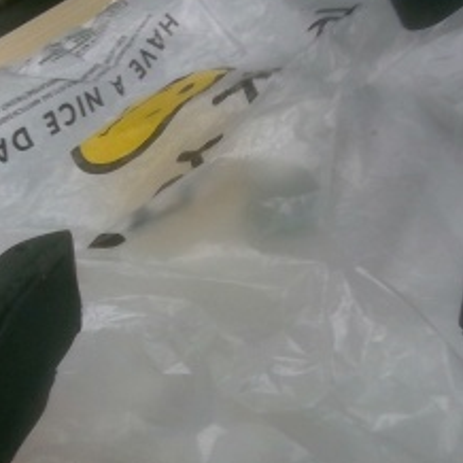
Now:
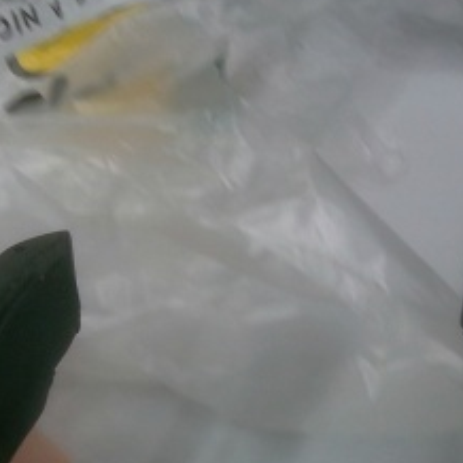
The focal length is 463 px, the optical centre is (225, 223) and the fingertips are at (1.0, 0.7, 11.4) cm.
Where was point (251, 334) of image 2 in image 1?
out of view
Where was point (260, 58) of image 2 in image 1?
[333, 149]
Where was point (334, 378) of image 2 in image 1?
out of view
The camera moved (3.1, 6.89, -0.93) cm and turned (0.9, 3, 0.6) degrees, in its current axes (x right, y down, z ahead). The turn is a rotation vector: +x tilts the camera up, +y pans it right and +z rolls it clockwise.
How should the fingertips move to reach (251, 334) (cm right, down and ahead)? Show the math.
Match in image 1: out of view, so can't triangulate
Depth ≈ 19.6 cm
Right of the camera = (x − centre x) × depth ÷ focal length = (251 − 225) × 19.6 ÷ 463 = 1.1 cm
Down from the camera = (y − centre y) × depth ÷ focal length = (334 − 223) × 19.6 ÷ 463 = 4.7 cm
From the fingertips = (right, down, depth) − fingertips = (1.1, 4.7, 19.6) − (1.0, 0.7, 11.4) = (0.1, 4.0, 8.2) cm
Between the fingers? no
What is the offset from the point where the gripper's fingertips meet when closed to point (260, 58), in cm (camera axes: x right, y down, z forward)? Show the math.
Match in image 1: (333, 149)
Lens distortion: small
With the camera's turn undone = (333, 149) rotated by (-0.9, -3, -0.6) degrees = (307, 156)
Parallax in y = 156 − 58 = 98 px
Pixels from centre = 156 − 223 = -67 px
Depth = (focal length × move down − pixels from centre × move ahead) ÷ parallax = (463 × 6.89 − (-67) × (-0.93)) ÷ 98 = (3190.07 − 62.31) ÷ 98 = 3127.76 ÷ 98 = 31.9 cm
Right of the camera = (x − centre x) × depth ÷ focal length = (260 − 225) × 31.9 ÷ 463 = 2.4 cm
Down from the camera = (y − centre y) × depth ÷ focal length = (58 − 223) × 31.9 ÷ 463 = -11.4 cm
From the fingertips = (right, down, depth) − fingertips = (2.4, -11.4, 31.9) − (1.0, 0.7, 11.4) = (1.4, -12.1, 20.5) cm
Between the fingers? no
